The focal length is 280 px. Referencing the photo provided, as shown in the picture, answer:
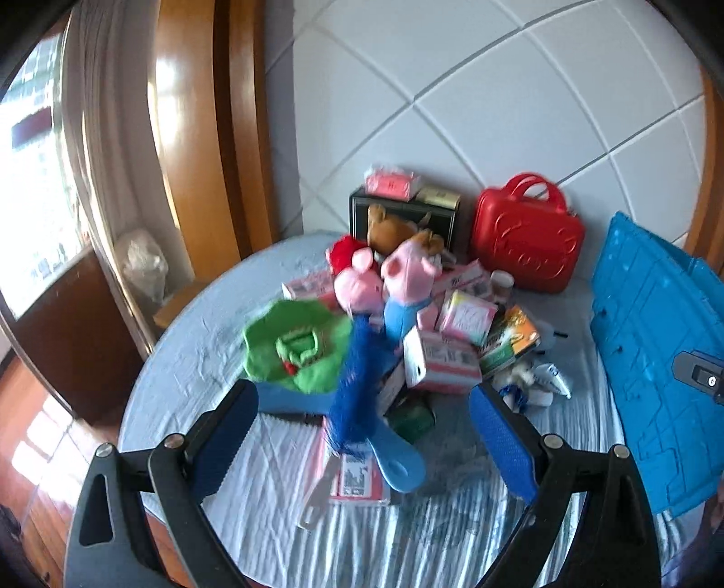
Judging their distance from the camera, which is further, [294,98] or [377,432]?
[294,98]

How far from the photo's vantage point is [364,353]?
0.424 meters

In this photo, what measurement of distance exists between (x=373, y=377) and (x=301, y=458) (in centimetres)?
16.1

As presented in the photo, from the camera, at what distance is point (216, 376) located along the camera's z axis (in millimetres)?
458

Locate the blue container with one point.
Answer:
[656, 344]

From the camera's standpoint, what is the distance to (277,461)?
0.342m

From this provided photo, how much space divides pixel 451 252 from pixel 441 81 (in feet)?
1.546

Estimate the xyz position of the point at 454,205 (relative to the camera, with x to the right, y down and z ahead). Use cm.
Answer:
(22.8, -23.8, 62.1)

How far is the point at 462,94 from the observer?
54.1 cm

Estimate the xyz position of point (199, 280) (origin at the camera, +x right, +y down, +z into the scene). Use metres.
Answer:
(-0.657, -0.094, 1.008)

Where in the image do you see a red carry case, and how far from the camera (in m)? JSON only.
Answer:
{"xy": [527, 240], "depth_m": 0.570}

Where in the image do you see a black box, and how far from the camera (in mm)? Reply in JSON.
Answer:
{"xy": [448, 222], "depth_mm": 635}

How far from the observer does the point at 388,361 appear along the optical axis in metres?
0.450

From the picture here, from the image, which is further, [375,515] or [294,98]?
[294,98]

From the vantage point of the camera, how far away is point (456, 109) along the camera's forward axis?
0.572m

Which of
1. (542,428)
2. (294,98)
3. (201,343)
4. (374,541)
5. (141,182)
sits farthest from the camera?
(141,182)

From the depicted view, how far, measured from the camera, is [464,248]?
73.8 centimetres

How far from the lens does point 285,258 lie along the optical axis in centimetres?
79.0

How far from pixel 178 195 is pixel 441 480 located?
3.664 ft

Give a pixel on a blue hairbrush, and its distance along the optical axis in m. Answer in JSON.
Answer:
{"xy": [362, 398], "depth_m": 0.346}

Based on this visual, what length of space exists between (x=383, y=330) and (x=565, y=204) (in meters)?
0.548

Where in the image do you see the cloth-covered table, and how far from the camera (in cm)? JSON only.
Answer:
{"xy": [190, 362], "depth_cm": 47.9}
